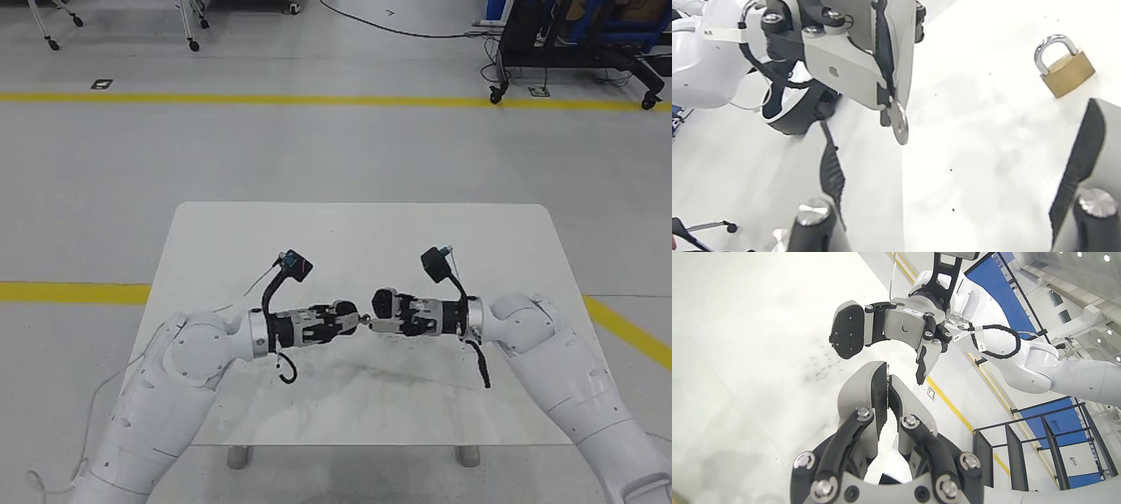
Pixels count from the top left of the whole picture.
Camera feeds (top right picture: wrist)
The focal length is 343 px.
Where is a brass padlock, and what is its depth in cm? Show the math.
Location: (1064, 70)
Edges: (1041, 77), (1079, 49)
Size in pixels = sqrt((1079 - 1041)^2 + (77 - 49)^2) = 47 px
True size ≈ 4.1 cm
Depth = focal length * true size / size in pixels = 343 * 4.1 / 47 = 29.9 cm
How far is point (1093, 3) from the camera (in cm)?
37.1
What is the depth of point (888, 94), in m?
0.160
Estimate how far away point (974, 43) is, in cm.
48.6
